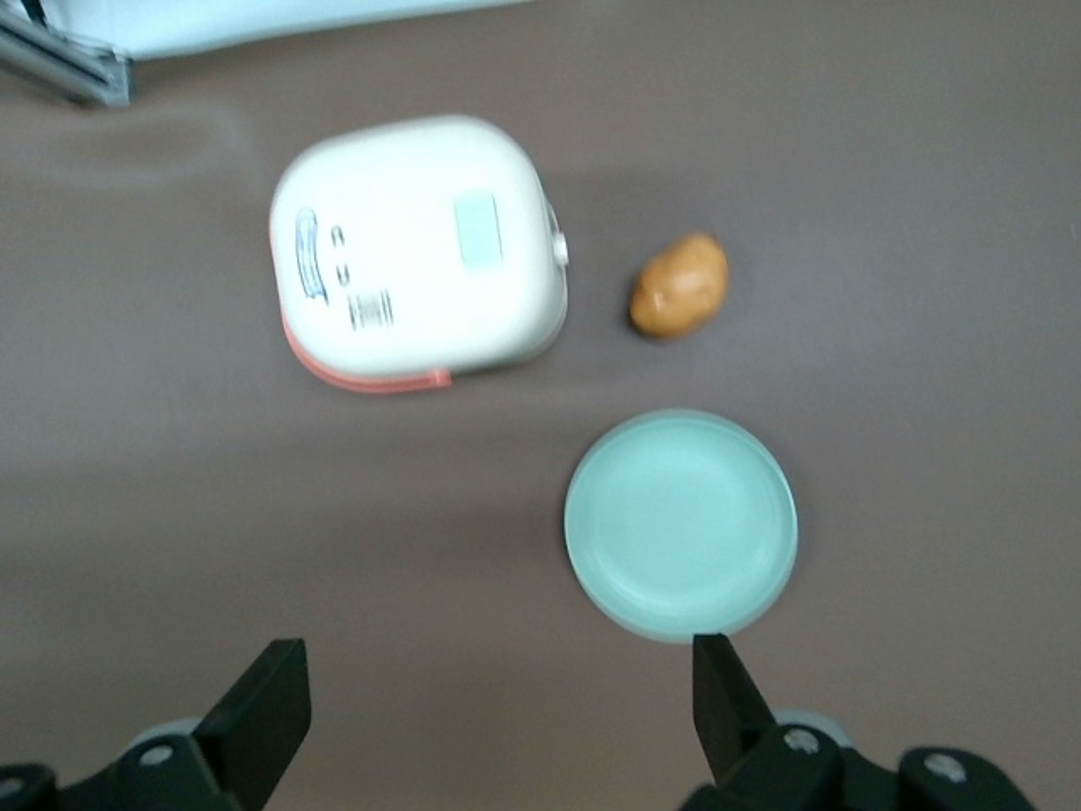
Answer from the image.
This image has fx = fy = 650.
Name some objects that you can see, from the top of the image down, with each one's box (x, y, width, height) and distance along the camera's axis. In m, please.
1. white plastic container: [270, 117, 298, 275], 0.417 m
2. brown potato: [630, 233, 98, 105], 0.518 m
3. turquoise plate: [564, 411, 233, 231], 0.577 m

